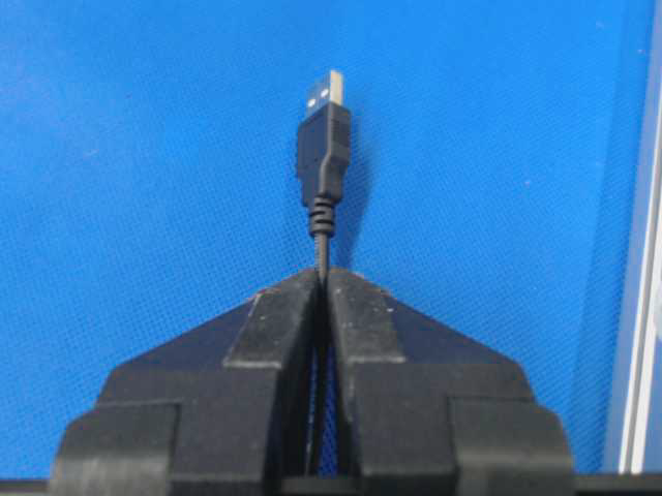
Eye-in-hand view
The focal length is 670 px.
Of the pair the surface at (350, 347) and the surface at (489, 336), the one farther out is the surface at (489, 336).
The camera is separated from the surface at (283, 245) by one hundred eighty millimetres.
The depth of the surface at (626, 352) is one hundred seventy millimetres.
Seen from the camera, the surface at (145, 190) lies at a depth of one hundred eighty-three millimetres.
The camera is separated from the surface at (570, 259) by one hundred eighty-seven millimetres.
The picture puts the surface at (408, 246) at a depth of one hundred eighty-four millimetres.
